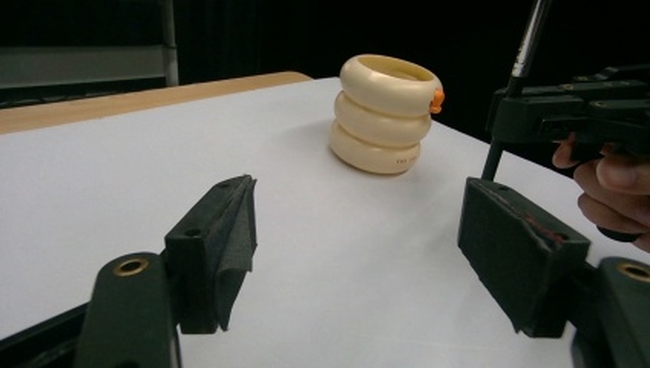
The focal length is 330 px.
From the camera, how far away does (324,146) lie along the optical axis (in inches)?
15.04

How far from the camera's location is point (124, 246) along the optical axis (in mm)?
216

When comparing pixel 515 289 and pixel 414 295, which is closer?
pixel 515 289

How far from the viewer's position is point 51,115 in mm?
363

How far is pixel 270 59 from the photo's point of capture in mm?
1397

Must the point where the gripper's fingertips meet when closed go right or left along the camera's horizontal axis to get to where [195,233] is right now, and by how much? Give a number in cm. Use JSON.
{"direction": "left", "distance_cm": 3.7}

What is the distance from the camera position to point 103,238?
0.714 ft

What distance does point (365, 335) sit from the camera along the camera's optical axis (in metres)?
0.195

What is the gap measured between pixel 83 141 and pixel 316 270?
24.7cm

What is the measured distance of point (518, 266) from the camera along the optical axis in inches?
2.96

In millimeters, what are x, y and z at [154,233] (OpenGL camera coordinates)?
(-118, -34, -229)

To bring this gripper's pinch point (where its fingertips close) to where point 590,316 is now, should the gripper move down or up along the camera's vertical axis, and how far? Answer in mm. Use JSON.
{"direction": "down", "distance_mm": 18}

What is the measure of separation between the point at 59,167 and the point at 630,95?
15.72 inches

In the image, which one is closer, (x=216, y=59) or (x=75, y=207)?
(x=75, y=207)

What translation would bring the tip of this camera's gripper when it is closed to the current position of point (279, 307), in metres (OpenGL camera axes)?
(-0.037, -0.067, -0.086)

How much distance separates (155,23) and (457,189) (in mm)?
1622

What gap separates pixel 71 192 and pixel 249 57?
193.7 centimetres

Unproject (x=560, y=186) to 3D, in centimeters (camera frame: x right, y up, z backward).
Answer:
(29.0, -0.2, -40.8)

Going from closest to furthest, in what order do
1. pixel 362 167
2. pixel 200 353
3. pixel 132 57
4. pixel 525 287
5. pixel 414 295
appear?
pixel 525 287, pixel 200 353, pixel 414 295, pixel 362 167, pixel 132 57

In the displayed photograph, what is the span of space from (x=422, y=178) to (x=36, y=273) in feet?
1.074

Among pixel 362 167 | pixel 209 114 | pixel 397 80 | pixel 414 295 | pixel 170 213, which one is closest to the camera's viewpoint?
pixel 414 295

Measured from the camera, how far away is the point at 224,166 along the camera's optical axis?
0.312 metres

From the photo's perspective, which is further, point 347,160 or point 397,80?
point 347,160

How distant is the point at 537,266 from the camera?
2.74 inches

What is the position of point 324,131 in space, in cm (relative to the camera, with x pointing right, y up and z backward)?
(-0.1, 6.7, -41.6)

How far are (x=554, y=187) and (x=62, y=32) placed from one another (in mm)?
1681

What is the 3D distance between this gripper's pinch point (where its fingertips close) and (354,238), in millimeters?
154
